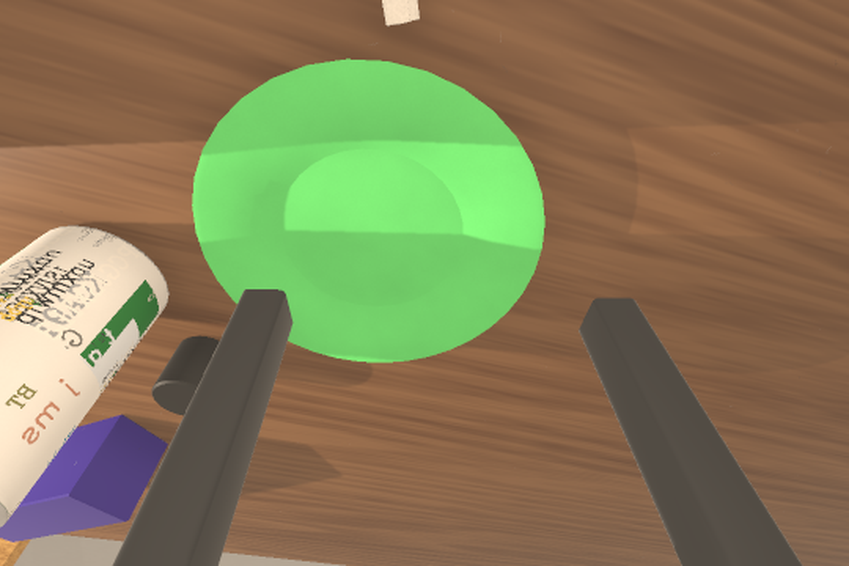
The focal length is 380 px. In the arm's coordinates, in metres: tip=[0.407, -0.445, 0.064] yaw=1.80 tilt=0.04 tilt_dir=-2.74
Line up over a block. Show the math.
Block: at (88, 481)
Going straight down, the gripper lands at: (427, 176)
Offset right in the image ≈ -0.227 m
Offset up in the image ≈ -0.212 m
Image right, in the arm's axes = (cos(yaw), sin(yaw)) = (cos(1.80), sin(1.80)) = (-0.227, 0.974)
Image up, in the arm's axes = (-sin(yaw), cos(yaw)) = (-0.974, -0.227)
Move = offset right × image right + offset up × image up = -0.227 × (-0.227, 0.974) + (-0.212) × (-0.974, -0.227) = (0.258, -0.173) m
New position = tip + move = (0.407, -0.445) + (0.258, -0.173) = (0.665, -0.618) m
Length of the move = √(0.258² + (-0.173)²) = 0.311 m
Already lined up (within 0.02 m)? 0.311 ≥ 0.02, so no
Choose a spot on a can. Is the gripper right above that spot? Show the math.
Can: at (14, 376)
Going straight down, the gripper lands at: (427, 176)
Offset right in the image ≈ -0.148 m
Offset up in the image ≈ -0.044 m
Image right, in the arm's axes = (cos(yaw), sin(yaw)) = (cos(1.80), sin(1.80)) = (-0.227, 0.974)
Image up, in the arm's axes = (-sin(yaw), cos(yaw)) = (-0.974, -0.227)
Move = offset right × image right + offset up × image up = -0.148 × (-0.227, 0.974) + (-0.044) × (-0.974, -0.227) = (0.076, -0.134) m
New position = tip + move = (0.407, -0.445) + (0.076, -0.134) = (0.483, -0.579) m
Length of the move = √(0.076² + (-0.134)²) = 0.154 m
Lined up (within 0.02 m)? 0.154 ≥ 0.02, so no
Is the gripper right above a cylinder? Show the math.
Cylinder: at (183, 373)
Going straight down, the gripper lands at: (427, 176)
Offset right in the image ≈ -0.136 m
Offset up in the image ≈ -0.112 m
Image right, in the arm's axes = (cos(yaw), sin(yaw)) = (cos(1.80), sin(1.80)) = (-0.227, 0.974)
Image up, in the arm's axes = (-sin(yaw), cos(yaw)) = (-0.974, -0.227)
Move = offset right × image right + offset up × image up = -0.136 × (-0.227, 0.974) + (-0.112) × (-0.974, -0.227) = (0.140, -0.107) m
New position = tip + move = (0.407, -0.445) + (0.140, -0.107) = (0.547, -0.552) m
Length of the move = √(0.140² + (-0.107)²) = 0.176 m
Lined up (within 0.02 m)? 0.176 ≥ 0.02, so no
